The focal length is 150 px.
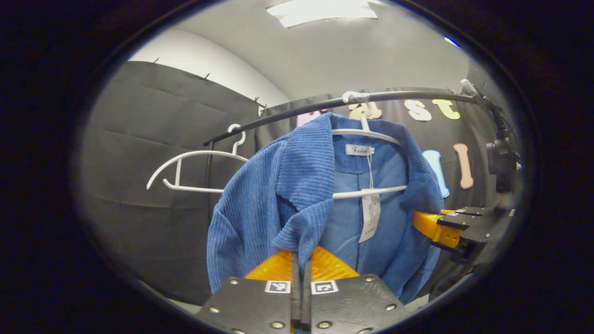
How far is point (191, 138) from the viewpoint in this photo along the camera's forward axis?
0.735m

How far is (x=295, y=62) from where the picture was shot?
1598mm

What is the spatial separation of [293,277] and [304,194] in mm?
74

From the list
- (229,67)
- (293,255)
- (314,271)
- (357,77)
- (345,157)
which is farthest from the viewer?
(357,77)

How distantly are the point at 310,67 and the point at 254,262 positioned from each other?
2406 millimetres

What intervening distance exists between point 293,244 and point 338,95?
1218mm

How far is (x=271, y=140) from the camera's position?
1.122m

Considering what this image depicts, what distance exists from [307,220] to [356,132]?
0.151 m

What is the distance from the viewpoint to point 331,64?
5.215 ft

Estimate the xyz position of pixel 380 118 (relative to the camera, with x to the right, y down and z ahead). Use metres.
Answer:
(0.556, -0.381, 0.820)

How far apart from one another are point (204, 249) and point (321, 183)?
0.988 metres

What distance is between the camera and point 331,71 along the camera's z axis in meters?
1.736

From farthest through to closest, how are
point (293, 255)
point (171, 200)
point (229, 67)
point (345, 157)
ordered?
point (229, 67) → point (171, 200) → point (345, 157) → point (293, 255)

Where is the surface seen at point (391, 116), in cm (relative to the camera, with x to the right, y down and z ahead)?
(64.1, -40.5, 79.4)

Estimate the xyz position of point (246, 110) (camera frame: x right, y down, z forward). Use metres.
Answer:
(-0.457, -0.601, 1.185)

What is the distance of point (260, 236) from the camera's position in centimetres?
12.9

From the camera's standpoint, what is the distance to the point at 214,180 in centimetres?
83.9

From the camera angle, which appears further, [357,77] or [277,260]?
[357,77]

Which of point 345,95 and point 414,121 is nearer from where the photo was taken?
point 345,95

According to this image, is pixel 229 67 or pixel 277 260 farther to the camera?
pixel 229 67

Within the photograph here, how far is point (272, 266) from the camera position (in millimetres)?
86

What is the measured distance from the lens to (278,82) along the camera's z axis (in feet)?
6.657

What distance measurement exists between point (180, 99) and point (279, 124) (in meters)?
0.813
